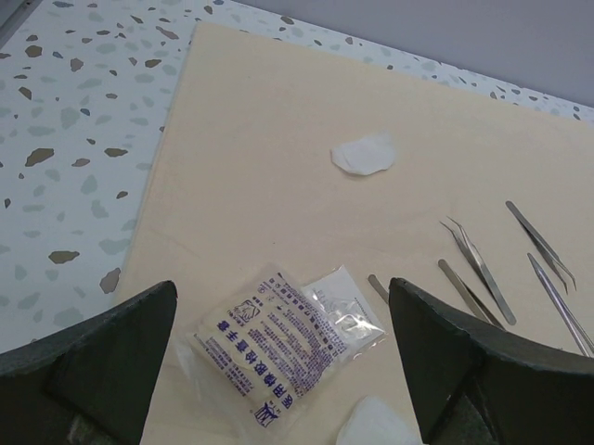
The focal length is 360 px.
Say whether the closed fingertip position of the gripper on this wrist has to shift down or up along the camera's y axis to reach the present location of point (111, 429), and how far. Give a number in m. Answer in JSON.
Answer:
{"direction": "down", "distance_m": 0.030}

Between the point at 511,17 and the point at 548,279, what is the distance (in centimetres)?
38.0

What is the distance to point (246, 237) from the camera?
309 millimetres

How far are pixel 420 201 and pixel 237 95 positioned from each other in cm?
23.2

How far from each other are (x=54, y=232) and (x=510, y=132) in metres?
0.554

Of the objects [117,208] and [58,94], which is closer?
[117,208]

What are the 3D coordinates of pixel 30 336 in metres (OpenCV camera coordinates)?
(-0.177, 0.072, 0.232)

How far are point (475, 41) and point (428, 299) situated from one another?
565mm

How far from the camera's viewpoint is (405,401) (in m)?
0.271

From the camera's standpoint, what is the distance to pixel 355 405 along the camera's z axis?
10.25 inches

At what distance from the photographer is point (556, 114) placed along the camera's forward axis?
0.574m

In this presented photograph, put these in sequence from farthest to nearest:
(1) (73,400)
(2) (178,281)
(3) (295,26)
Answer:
(3) (295,26) → (2) (178,281) → (1) (73,400)

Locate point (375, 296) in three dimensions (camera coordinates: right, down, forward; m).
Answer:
(0.062, 0.061, 0.312)

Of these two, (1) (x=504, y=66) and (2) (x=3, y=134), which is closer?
(2) (x=3, y=134)

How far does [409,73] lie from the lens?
0.520m

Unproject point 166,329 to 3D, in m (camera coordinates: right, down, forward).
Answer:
(-0.051, 0.039, 0.136)

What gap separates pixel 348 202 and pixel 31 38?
0.365m

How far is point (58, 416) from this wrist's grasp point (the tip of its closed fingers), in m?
0.087

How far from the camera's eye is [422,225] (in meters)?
0.369

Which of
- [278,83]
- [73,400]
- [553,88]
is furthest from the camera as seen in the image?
[553,88]

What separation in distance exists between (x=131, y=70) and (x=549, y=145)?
1.832 feet

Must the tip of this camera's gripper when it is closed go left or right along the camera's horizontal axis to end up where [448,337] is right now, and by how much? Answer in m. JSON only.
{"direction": "right", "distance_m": 0.045}

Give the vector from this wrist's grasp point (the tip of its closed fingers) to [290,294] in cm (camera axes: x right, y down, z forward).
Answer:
(-0.1, 2.7, 12.4)

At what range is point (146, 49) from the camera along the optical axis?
40.2 centimetres

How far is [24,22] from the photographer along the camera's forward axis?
377mm

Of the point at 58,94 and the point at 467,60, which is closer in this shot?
the point at 58,94

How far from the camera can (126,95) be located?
361mm
